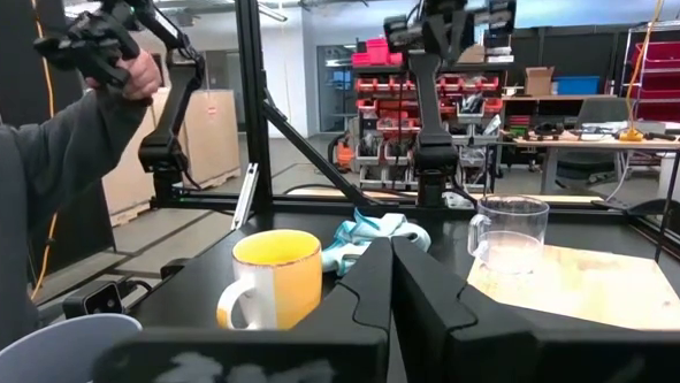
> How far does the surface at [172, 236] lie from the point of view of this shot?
The camera is 2765 mm from the surface at [172, 236].
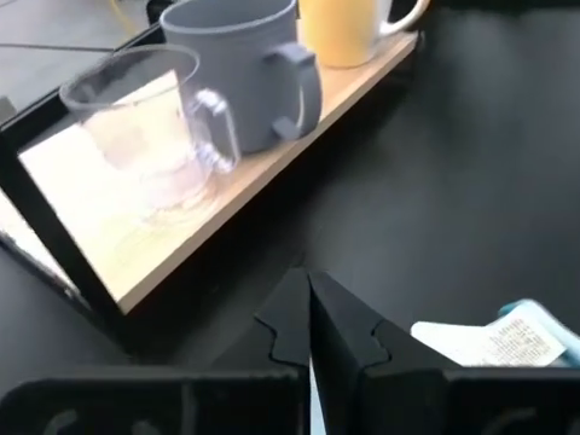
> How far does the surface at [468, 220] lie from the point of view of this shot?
The camera is 277 mm from the surface at [468, 220].
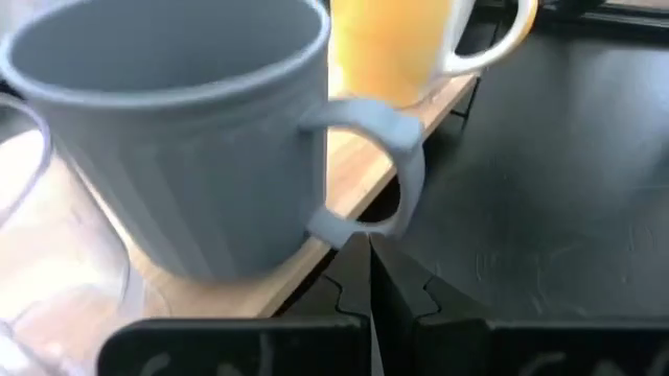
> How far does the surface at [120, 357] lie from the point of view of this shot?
The camera is 36 mm from the surface at [120, 357].
